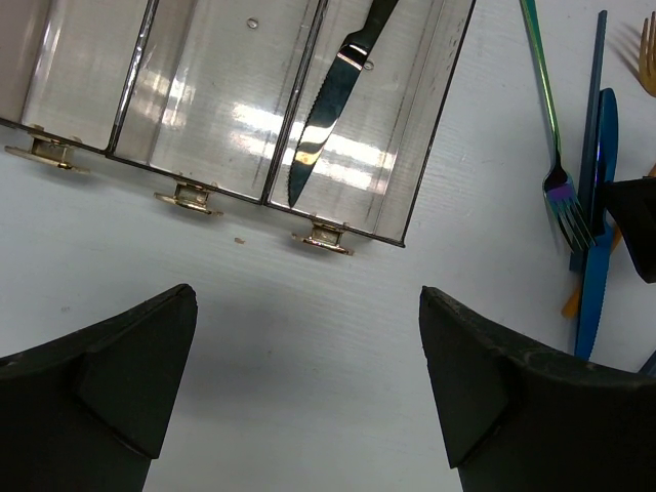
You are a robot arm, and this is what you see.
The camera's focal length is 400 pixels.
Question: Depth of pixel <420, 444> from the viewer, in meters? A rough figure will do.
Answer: It's about 0.30 meters away.

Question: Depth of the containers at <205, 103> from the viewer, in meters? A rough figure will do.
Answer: It's about 0.26 meters away.

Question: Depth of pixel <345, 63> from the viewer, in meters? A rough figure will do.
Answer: It's about 0.26 meters away.

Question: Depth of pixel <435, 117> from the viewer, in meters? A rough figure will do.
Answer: It's about 0.28 meters away.

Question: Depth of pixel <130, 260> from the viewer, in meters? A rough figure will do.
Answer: It's about 0.26 meters away.

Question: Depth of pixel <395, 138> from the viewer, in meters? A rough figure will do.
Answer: It's about 0.27 meters away.

